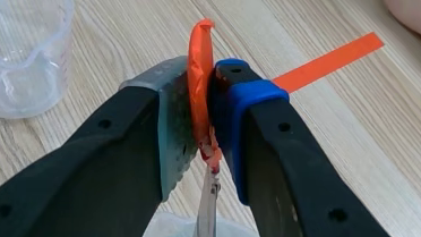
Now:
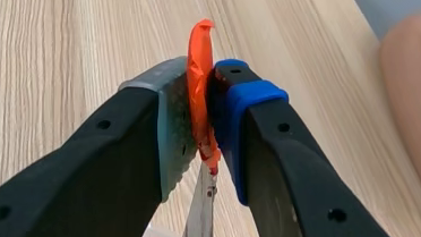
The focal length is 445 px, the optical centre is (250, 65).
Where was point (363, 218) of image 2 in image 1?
on the gripper
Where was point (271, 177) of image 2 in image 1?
on the gripper
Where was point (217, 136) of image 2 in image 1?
on the gripper
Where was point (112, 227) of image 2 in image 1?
on the gripper
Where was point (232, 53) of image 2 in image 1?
out of view
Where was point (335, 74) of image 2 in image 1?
out of view
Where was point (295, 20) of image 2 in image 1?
out of view
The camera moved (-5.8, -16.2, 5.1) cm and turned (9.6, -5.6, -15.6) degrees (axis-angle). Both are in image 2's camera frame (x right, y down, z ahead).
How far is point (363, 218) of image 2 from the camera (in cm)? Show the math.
In image 1: it moves with the camera, so can't triangulate
Estimated depth ≈ 6.6 cm
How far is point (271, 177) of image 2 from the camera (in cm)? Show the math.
In image 1: it moves with the camera, so can't triangulate
Estimated depth ≈ 8.2 cm
